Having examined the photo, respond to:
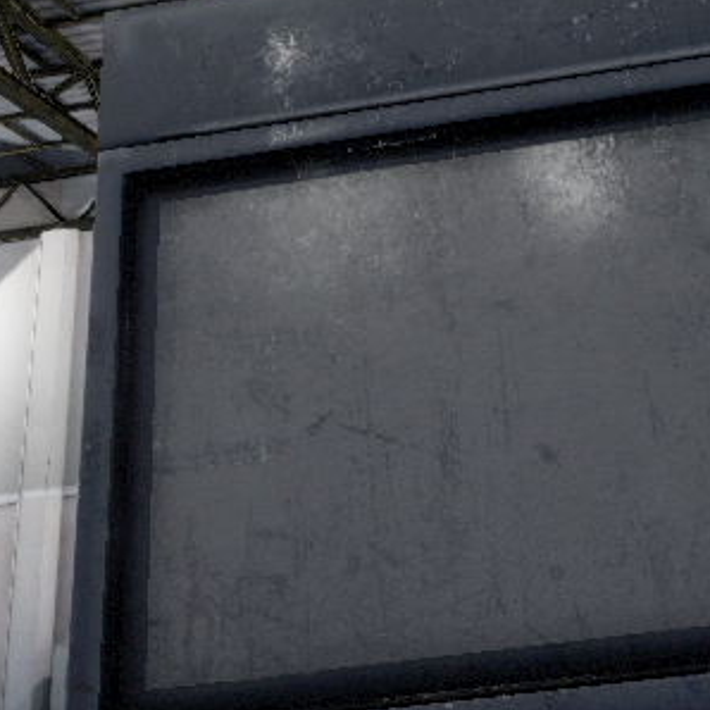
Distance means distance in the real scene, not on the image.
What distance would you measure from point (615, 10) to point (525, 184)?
403 mm

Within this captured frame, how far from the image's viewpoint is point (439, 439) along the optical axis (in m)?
1.41

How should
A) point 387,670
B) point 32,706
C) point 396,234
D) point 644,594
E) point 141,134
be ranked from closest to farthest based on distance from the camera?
point 644,594 < point 387,670 < point 396,234 < point 141,134 < point 32,706

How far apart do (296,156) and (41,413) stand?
1171 cm

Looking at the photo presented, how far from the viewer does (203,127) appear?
156 cm

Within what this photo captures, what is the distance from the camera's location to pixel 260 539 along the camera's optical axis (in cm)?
147

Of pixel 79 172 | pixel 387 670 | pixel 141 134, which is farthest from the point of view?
pixel 79 172

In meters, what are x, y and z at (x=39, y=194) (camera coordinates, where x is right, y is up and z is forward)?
(-5.12, 2.79, 13.36)

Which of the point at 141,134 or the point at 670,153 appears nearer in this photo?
the point at 670,153

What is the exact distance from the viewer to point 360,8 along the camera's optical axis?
4.97 feet

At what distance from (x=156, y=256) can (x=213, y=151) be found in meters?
0.24

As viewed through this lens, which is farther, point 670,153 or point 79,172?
point 79,172

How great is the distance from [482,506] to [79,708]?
28.0 inches

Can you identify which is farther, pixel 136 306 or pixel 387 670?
pixel 136 306

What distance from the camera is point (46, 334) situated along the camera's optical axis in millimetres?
12585

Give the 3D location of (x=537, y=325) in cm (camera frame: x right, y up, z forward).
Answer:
(34, 6, 139)

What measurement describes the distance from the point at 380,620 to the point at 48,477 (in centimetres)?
1166

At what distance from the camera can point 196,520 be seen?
4.93 ft

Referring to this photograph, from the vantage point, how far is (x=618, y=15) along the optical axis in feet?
4.49

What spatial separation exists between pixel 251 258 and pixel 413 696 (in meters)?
0.81

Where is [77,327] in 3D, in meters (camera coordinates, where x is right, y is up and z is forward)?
(-4.15, 0.58, 12.74)

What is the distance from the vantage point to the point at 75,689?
1.46 metres

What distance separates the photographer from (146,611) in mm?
1505
